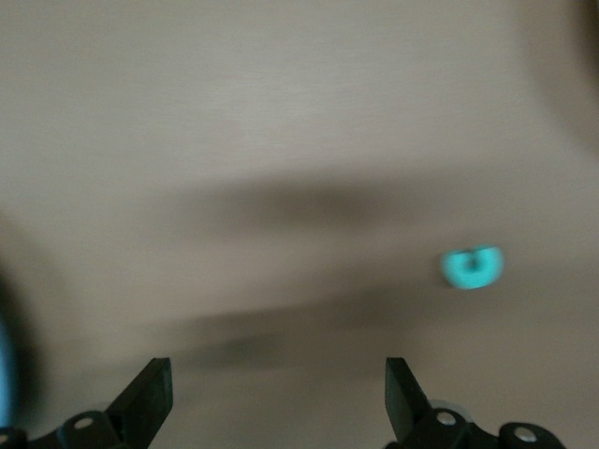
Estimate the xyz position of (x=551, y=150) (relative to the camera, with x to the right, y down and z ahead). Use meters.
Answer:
(0.130, -0.041, 0.187)

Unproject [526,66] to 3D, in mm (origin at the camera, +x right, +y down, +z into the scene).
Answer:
(111, -80, 179)

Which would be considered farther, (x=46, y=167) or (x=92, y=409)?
(x=92, y=409)

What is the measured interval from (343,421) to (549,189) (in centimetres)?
17.6

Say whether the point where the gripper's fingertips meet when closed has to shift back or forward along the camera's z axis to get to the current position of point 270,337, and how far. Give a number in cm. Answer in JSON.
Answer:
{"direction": "forward", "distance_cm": 4.3}

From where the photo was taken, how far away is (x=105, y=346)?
208 millimetres

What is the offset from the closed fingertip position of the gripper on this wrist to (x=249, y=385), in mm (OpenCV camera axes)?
(-21, 31, 49)

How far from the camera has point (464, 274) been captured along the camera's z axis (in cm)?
19.3

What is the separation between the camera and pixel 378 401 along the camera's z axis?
0.216m

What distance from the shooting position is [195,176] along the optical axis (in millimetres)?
189

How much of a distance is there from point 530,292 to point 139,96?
0.234m

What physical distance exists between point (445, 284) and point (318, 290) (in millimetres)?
71

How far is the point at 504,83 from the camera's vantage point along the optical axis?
7.09 inches

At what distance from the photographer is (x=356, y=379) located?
0.699ft

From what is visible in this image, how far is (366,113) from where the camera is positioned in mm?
183

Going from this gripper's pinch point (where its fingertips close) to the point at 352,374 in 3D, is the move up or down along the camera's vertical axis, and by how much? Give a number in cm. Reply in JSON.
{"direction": "down", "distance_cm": 2.4}

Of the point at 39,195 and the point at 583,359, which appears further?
the point at 583,359

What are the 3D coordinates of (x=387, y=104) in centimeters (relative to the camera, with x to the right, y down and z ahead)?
(4.3, -6.3, 18.2)

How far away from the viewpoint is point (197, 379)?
8.37 inches

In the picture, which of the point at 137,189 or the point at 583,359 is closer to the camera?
the point at 137,189

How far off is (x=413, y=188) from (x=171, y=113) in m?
0.130

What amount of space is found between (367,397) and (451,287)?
82mm

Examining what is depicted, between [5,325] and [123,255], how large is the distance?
3.19 inches

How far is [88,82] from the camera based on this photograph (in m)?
0.179

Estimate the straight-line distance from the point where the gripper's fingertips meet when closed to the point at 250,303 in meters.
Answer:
0.048
